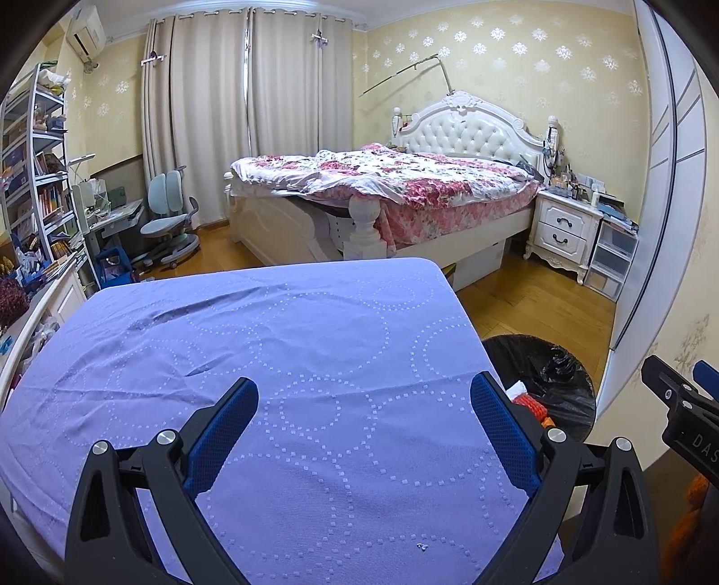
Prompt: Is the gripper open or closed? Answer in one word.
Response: Open

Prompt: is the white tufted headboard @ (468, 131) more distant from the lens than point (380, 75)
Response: no

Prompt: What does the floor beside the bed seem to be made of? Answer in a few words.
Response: Wood or wood-look boards

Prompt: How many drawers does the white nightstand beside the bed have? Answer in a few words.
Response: Two drawers

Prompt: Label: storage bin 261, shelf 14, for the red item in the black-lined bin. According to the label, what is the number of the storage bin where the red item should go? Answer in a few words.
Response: Storage bin 261

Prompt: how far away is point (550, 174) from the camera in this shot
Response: It's about 1.68 m away.

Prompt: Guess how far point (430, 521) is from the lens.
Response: It's roughly 0.14 m from the lens.

